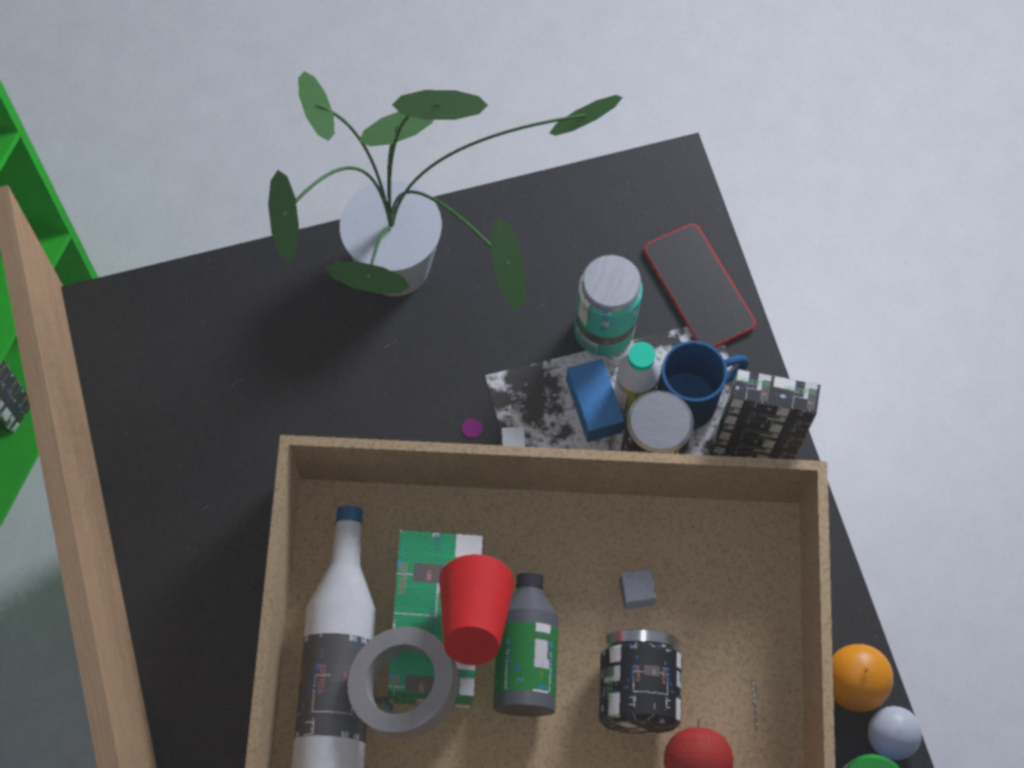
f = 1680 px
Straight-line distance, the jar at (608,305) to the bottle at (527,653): 0.4 meters.
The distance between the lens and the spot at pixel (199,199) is 3.0 meters.
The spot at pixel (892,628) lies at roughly 2.8 meters from the camera.
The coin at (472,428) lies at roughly 2.0 meters from the camera.
